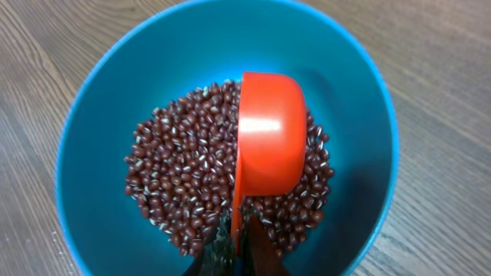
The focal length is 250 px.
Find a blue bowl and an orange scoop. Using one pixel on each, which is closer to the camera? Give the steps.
Blue bowl: pixel (207, 41), depth ≈ 16.7 cm
Orange scoop: pixel (271, 107), depth ≈ 10.3 cm
Depths: 10.3 < 16.7
Answer: orange scoop
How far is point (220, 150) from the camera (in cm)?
16.8
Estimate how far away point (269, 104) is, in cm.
10.3
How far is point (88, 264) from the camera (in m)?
0.110
